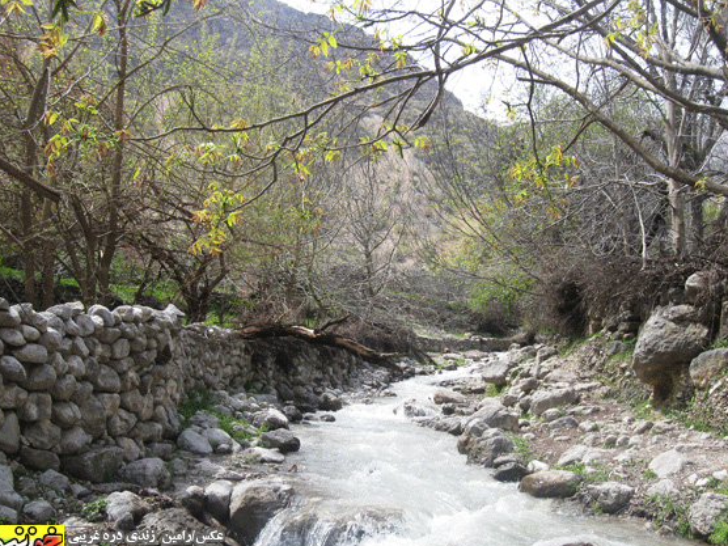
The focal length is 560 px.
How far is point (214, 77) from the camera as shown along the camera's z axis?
9.97m

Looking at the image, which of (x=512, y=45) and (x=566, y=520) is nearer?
(x=512, y=45)

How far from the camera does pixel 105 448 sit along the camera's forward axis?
188 inches

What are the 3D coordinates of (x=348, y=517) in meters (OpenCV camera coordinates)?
(-0.12, 1.93, 4.44)

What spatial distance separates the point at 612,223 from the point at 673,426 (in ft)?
14.6

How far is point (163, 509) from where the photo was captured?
13.4 feet

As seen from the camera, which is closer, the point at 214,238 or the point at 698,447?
the point at 214,238

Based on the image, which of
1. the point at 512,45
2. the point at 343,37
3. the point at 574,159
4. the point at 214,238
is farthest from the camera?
the point at 343,37

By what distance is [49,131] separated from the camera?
20.9 feet

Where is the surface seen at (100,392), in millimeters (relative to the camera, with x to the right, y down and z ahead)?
(-2341, 1057, 5016)

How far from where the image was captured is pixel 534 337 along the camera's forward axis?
15.6 metres

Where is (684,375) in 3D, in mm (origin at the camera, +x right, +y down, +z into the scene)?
(3493, 1114, 6137)

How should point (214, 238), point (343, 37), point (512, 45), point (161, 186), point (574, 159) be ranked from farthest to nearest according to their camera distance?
point (161, 186)
point (343, 37)
point (574, 159)
point (214, 238)
point (512, 45)

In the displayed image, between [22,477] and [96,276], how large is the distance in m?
4.01

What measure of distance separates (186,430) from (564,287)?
23.1 ft

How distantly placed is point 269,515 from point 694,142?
27.4 feet

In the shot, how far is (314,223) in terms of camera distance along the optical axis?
1059 cm

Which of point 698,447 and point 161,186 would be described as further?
point 161,186

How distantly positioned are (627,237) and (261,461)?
6.69 m

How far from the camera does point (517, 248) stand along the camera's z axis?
1157 centimetres

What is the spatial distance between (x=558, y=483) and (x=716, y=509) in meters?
1.34

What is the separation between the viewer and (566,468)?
18.7 feet

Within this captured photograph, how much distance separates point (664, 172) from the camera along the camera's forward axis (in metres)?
5.23
